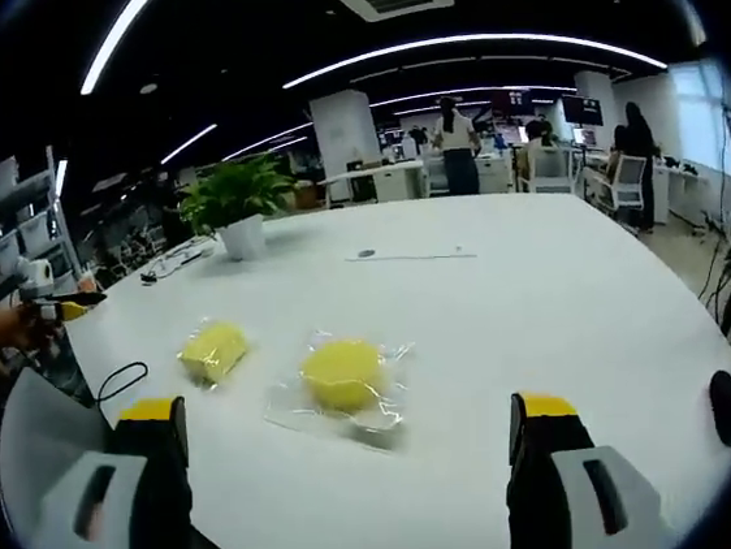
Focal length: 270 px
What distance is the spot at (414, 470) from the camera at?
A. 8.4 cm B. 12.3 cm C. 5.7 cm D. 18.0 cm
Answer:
D
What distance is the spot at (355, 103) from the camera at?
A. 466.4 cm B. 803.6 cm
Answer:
A
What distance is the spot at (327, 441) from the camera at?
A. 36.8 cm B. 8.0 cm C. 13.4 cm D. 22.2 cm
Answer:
D
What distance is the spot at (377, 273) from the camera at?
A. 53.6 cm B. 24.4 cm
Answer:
A
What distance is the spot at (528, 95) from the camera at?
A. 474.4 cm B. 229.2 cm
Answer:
B
